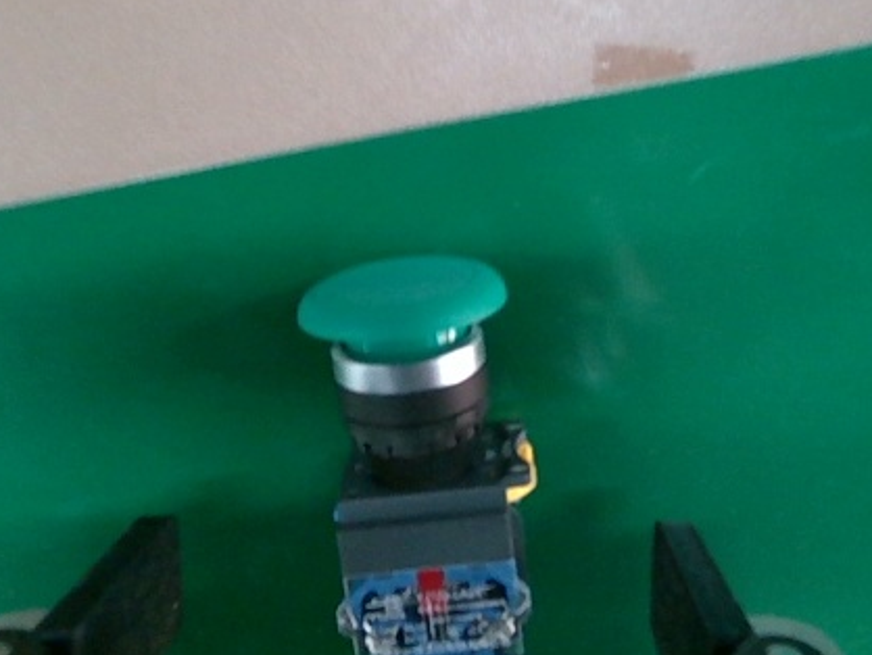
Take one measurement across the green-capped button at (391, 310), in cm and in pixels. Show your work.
Actual span ≈ 3.8 cm
Edge pixels: (298, 317), (504, 302)
Span in pixels = √((504 − 298)² + (317 − 302)²) = 207 px
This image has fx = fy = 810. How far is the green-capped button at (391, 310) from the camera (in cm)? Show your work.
Distance = focal length × actual span ÷ span in pixels = 810 × 3.8 ÷ 207 = 14.9 cm
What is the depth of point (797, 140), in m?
0.165
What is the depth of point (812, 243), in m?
0.168
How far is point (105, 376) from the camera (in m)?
0.169
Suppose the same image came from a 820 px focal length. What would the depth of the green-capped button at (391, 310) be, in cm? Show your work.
Distance = focal length × actual span ÷ span in pixels = 820 × 3.8 ÷ 207 = 15.1 cm
